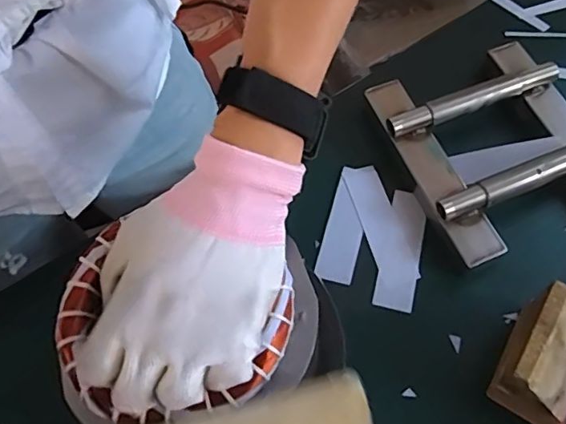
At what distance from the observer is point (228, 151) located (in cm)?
27.9

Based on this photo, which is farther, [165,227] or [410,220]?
[410,220]

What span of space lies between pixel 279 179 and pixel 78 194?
0.19 m

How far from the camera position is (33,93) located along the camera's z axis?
0.35 metres

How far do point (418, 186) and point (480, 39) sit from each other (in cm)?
22.4

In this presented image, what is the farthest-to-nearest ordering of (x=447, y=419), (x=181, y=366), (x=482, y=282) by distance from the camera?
(x=482, y=282), (x=447, y=419), (x=181, y=366)

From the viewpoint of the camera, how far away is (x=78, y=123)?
38.2 centimetres

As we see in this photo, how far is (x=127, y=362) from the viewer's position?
263mm

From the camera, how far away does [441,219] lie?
439mm

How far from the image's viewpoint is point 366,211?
474 millimetres

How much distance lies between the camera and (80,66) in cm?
36.1

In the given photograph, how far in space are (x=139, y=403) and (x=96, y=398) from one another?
1.36 inches

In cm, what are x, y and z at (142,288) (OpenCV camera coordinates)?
(-6.7, 3.6, 26.9)

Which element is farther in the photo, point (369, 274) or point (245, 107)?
point (369, 274)

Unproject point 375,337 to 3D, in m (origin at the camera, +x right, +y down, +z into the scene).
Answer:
(0.075, 0.099, 0.427)

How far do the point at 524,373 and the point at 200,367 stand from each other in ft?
0.72

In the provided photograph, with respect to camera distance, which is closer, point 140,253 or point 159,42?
point 140,253

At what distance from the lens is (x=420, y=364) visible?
41.8 centimetres

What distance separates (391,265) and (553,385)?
15.0 cm

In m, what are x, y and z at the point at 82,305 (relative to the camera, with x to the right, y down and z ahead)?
(-0.109, 0.050, 0.310)

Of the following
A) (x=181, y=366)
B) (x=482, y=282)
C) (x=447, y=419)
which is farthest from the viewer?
(x=482, y=282)

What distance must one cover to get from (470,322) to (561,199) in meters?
0.15

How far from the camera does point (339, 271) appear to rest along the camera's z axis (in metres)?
0.46
